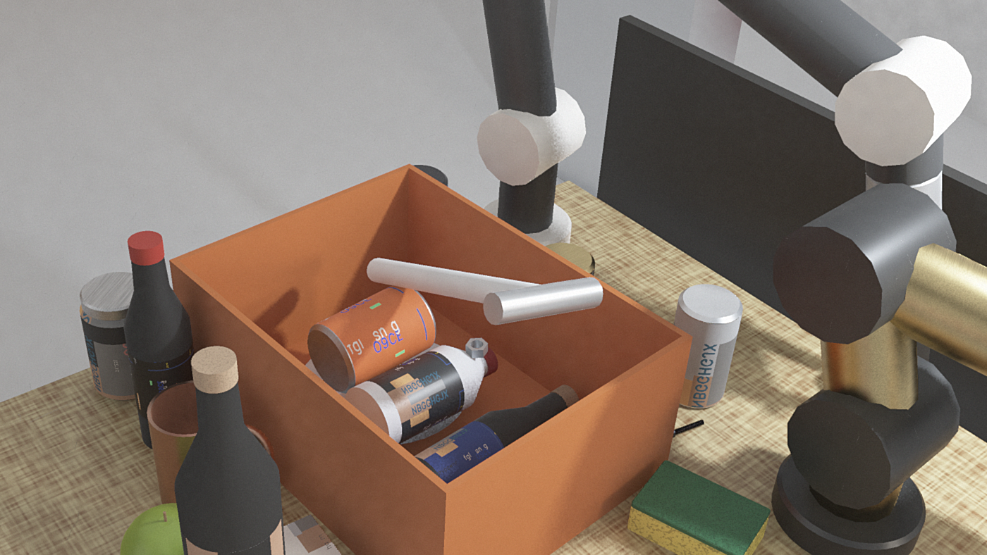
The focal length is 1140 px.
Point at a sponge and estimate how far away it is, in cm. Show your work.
Position in the image: (696, 515)
Edges: (639, 491), (756, 547)
Span in pixels = √((756 − 639)² + (547 − 491)²) = 130 px
Physical span ≈ 11.5 cm
Depth = focal length × physical span ÷ span in pixels = 1140 × 11.5 ÷ 130 = 100.8 cm
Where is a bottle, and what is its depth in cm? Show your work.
Position in the image: (154, 327)
Edges: (126, 343), (191, 333)
Span in pixels = √((191 − 126)² + (343 − 333)²) = 66 px
Physical span ≈ 5.9 cm
Depth = focal length × physical span ÷ span in pixels = 1140 × 5.9 ÷ 66 = 101.9 cm
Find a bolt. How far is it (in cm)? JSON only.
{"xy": [688, 427], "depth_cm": 118.5}
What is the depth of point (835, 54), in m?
1.04
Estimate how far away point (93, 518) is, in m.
1.05
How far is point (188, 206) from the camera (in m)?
2.67
